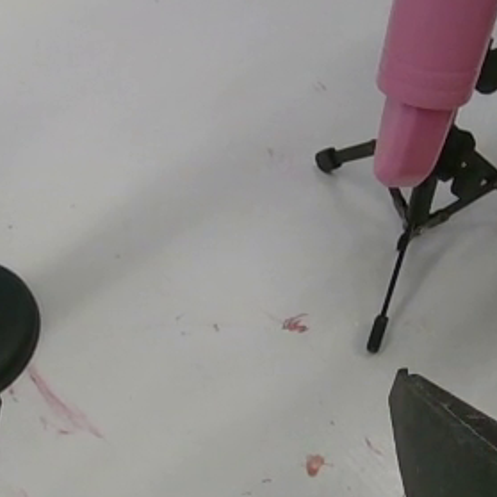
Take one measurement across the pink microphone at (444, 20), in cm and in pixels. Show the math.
Physical span ≈ 3.1 cm
Opposite edges: (394, 4), (490, 35)
Apparent span = √((490 − 394)² + (35 − 4)²) = 101 px
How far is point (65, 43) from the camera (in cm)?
61.5
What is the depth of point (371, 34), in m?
0.597
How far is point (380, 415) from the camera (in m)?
0.404
